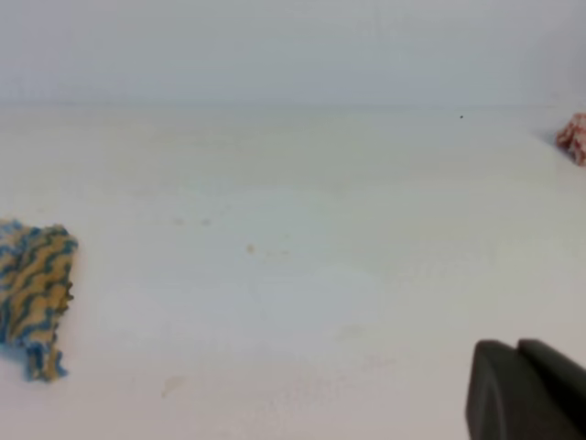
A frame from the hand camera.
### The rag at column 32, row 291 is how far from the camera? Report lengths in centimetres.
33.3 centimetres

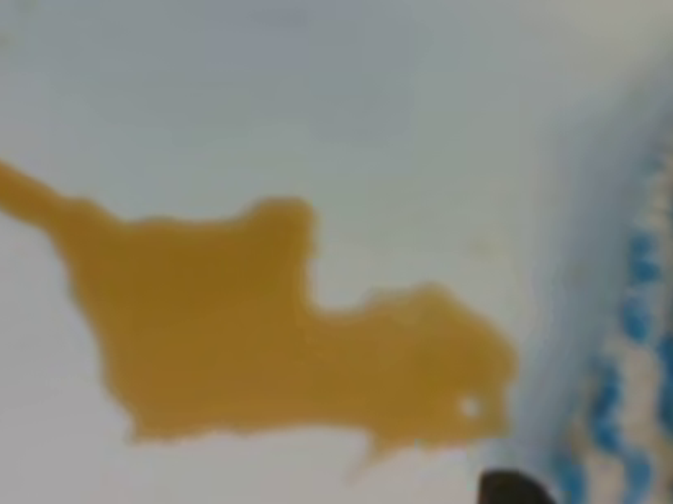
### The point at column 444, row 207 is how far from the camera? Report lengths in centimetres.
24.5 centimetres

